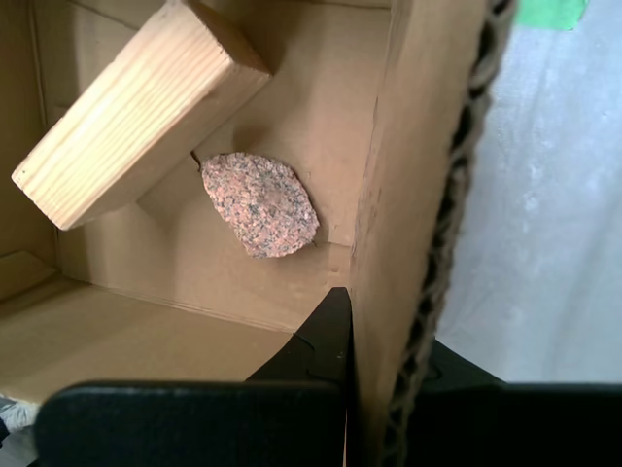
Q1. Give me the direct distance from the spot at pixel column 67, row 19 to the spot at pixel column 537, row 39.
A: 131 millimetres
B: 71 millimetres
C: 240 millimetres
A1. C

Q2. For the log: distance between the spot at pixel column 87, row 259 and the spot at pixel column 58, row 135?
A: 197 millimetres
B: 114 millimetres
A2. B

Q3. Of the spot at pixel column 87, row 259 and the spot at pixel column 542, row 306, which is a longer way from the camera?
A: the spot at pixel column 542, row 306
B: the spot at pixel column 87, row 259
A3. B

